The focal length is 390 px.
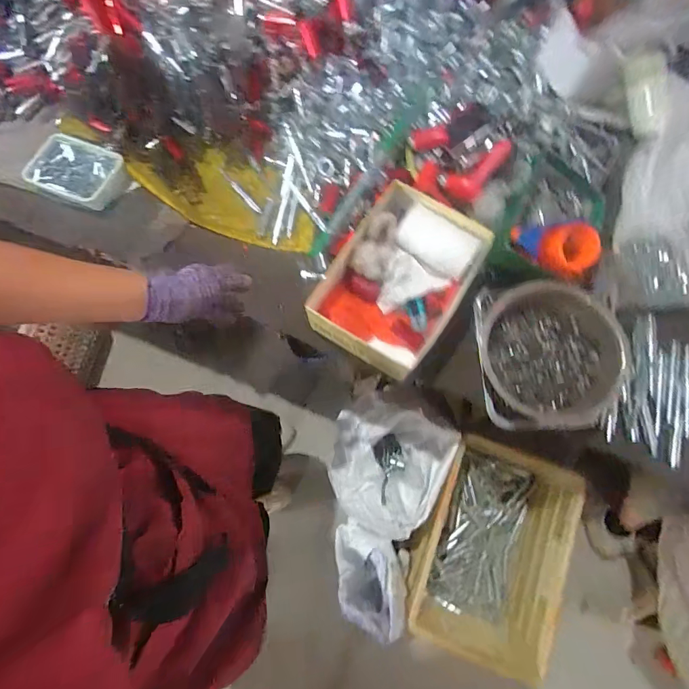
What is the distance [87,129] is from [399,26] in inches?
26.94

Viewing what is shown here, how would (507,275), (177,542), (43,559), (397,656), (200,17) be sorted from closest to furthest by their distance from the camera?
(43,559) < (177,542) < (507,275) < (200,17) < (397,656)

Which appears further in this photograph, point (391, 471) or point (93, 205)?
point (391, 471)

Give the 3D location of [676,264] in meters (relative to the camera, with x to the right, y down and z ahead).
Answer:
(0.617, -0.148, 0.726)

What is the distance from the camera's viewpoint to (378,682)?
3.741 ft

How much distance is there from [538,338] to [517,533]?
746mm

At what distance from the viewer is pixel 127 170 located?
0.81 meters

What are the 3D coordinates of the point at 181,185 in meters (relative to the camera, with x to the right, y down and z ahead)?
(-0.344, -0.336, 0.825)

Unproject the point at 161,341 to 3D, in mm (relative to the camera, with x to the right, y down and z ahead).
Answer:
(-622, -10, 1331)

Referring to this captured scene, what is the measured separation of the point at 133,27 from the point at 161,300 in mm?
691

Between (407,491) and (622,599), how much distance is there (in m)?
0.72

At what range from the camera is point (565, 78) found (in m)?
0.74

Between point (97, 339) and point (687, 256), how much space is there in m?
1.58

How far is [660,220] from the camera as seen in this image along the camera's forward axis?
746 mm

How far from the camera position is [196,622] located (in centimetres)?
46.9

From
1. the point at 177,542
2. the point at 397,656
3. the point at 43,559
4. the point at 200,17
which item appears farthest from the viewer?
the point at 397,656

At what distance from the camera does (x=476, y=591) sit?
1.09 meters

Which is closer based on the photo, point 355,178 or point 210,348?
point 355,178

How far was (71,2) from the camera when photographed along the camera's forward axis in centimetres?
78.3

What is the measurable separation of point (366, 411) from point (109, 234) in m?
0.72

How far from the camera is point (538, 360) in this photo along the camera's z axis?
64.2 centimetres

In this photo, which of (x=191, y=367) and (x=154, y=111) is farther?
(x=191, y=367)

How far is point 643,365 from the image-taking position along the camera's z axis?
0.67 metres
